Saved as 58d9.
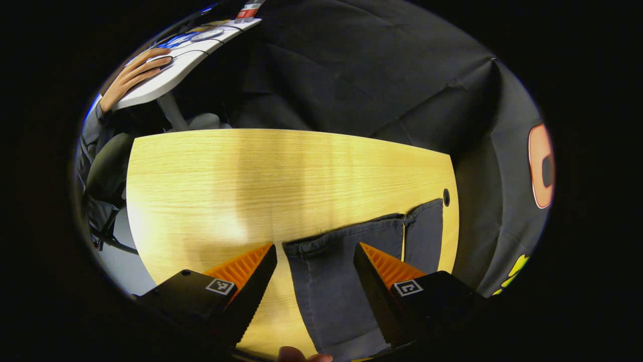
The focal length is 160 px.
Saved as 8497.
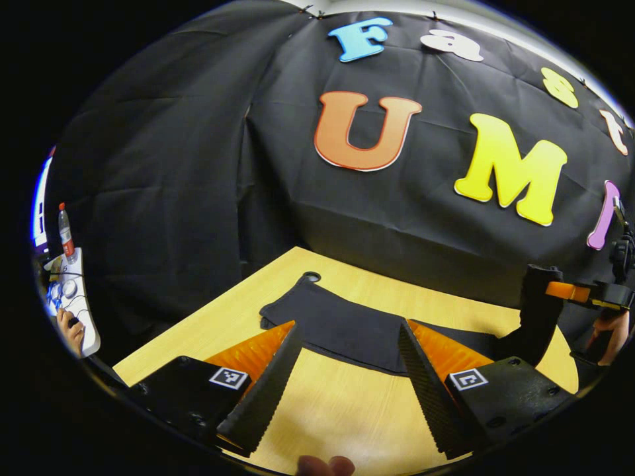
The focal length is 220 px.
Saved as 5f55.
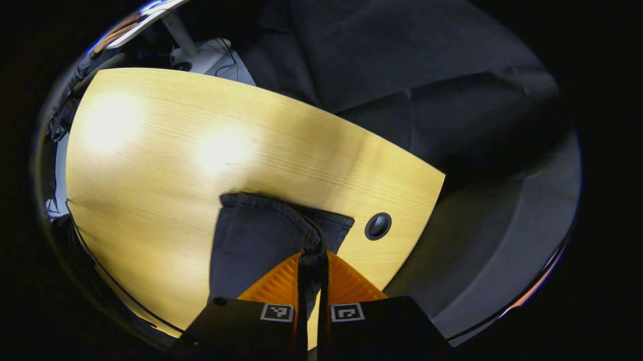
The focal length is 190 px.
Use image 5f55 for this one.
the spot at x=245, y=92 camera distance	17.6 cm
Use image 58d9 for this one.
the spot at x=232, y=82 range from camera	59.8 cm
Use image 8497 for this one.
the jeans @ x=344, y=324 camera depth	42.4 cm
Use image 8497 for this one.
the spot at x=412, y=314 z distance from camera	48.5 cm
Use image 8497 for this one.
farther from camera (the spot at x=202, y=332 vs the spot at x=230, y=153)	the spot at x=230, y=153
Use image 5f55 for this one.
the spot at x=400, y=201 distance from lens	28.9 cm
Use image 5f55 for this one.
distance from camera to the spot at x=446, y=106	36.7 cm
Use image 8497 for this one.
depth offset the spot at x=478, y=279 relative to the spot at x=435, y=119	7.6 cm
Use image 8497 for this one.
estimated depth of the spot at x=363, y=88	49.7 cm
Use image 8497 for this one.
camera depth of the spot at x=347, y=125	55.4 cm
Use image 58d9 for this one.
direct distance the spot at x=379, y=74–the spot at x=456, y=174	50.4 cm
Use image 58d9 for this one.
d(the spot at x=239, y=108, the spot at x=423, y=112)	96.8 cm
